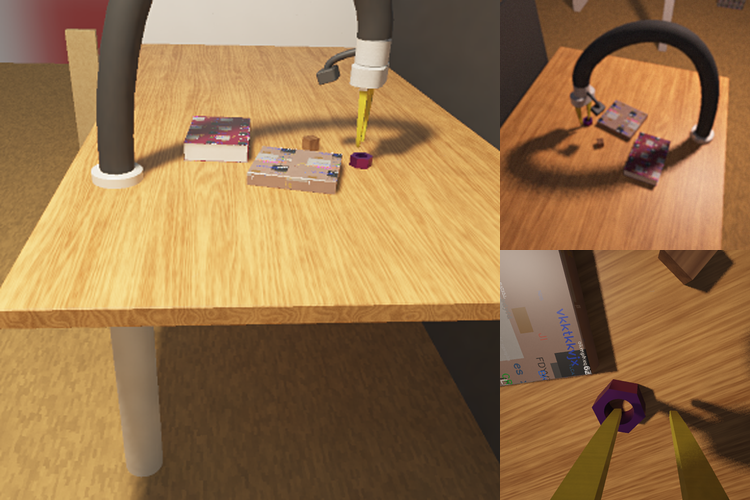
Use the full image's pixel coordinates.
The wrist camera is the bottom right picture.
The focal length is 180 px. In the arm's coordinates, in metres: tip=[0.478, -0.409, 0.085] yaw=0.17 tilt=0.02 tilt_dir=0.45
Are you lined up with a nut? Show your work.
Nut: at (623, 393)
Spot straight below the gripper: (645, 391)
Offset right in the picture ~ -0.017 m
Offset up in the picture ~ 0.008 m
Picture right, in the arm's axes = (cos(yaw), sin(yaw)) = (cos(0.17), sin(0.17)) = (0.986, 0.169)
Picture up, in the arm's axes = (-sin(yaw), cos(yaw)) = (-0.169, 0.986)
Move = offset right * picture right + offset up * picture up = -0.017 * (0.986, 0.169) + 0.008 * (-0.169, 0.986) = (-0.018, 0.005) m
Target = tip + move = (0.478, -0.409) + (-0.018, 0.005) = (0.460, -0.404) m
Length of the move = sqrt((-0.018)**2 + 0.005**2) = 0.019 m
Lined up (within 0.02 m)? 0.019 < 0.02, so yes
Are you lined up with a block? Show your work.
Block: at (685, 262)
Spot straight below the gripper: (645, 391)
Offset right in the picture ~ 0.021 m
Offset up in the picture ~ 0.097 m
Picture right, in the arm's axes = (cos(yaw), sin(yaw)) = (cos(0.17), sin(0.17)) = (0.986, 0.169)
Picture up, in the arm's axes = (-sin(yaw), cos(yaw)) = (-0.169, 0.986)
Move = offset right * picture right + offset up * picture up = 0.021 * (0.986, 0.169) + 0.097 * (-0.169, 0.986) = (0.004, 0.099) m
Target = tip + move = (0.478, -0.409) + (0.004, 0.099) = (0.482, -0.310) m
Length of the move = sqrt(0.004**2 + 0.099**2) = 0.099 m
Lined up (within 0.02 m)? 0.099 >= 0.02, so no
